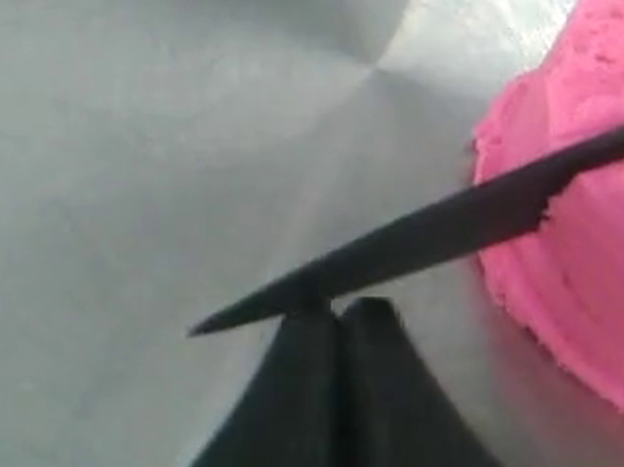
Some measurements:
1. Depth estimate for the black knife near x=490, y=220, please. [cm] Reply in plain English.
Relative to the camera, the black knife near x=490, y=220 sits at a depth of 13.3 centimetres.
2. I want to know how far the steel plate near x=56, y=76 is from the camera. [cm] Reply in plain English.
The steel plate near x=56, y=76 has a depth from the camera of 16.2 centimetres.
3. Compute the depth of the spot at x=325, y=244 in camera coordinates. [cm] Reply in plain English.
In camera coordinates, the spot at x=325, y=244 has a depth of 14.8 centimetres.
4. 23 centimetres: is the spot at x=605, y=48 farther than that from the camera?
No.
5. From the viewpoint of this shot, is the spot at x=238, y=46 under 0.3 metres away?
Yes.
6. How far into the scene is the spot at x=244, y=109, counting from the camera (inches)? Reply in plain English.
The camera sees the spot at x=244, y=109 at a depth of 6.3 inches.
